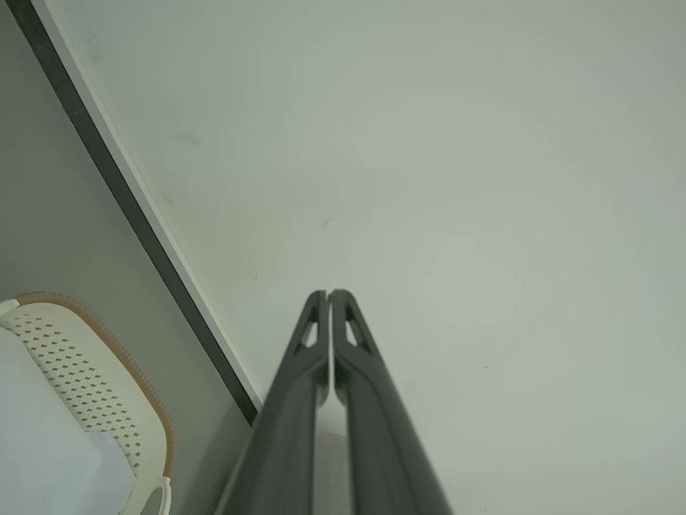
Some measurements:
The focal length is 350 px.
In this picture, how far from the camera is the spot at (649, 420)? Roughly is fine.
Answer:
It's about 0.78 metres away.
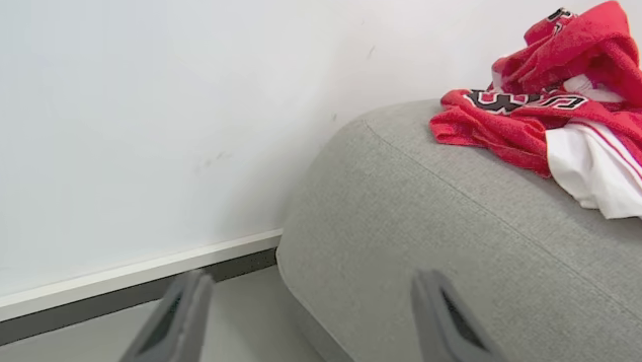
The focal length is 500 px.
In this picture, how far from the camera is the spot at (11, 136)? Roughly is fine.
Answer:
It's about 0.44 metres away.
